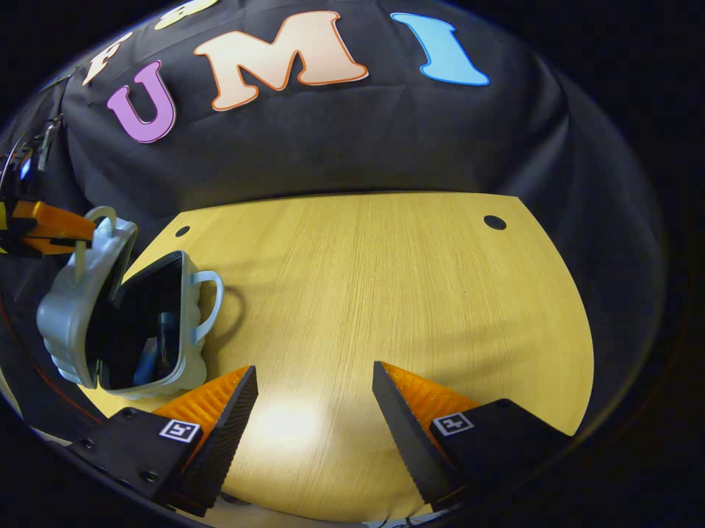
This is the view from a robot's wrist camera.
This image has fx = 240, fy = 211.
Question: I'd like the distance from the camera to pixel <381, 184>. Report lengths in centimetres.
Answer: Somewhere near 58.2 centimetres.

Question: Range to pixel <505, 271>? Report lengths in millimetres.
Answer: About 380 millimetres.

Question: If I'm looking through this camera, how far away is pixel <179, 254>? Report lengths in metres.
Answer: The depth is 0.401 metres.

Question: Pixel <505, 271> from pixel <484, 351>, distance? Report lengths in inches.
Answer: Roughly 7.3 inches in a straight line.

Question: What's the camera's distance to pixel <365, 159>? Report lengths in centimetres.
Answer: Roughly 52.7 centimetres.

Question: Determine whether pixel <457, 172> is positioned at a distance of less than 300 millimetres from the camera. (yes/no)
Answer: no

